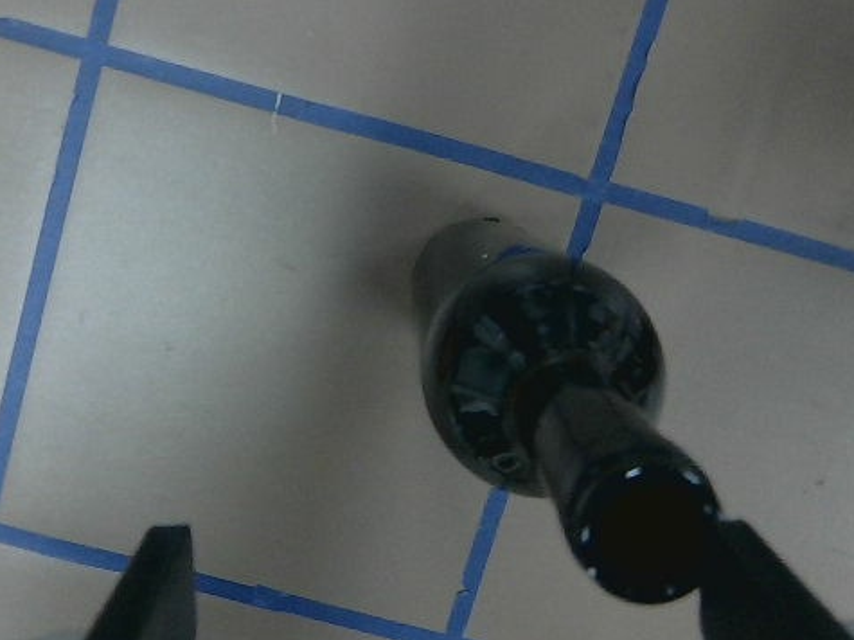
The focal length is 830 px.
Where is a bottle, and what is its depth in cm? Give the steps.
Location: (542, 362)
Endpoints: (499, 486), (648, 317)
Span in the image = sqrt((648 - 499)**2 + (486 - 317)**2) = 225 px
Real span ~ 6.4 cm
Distance = focal length * real span / span in the image = 830 * 6.4 / 225 = 23.6 cm
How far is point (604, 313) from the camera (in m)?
0.23
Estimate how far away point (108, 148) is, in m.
0.39
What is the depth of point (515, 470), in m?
0.23
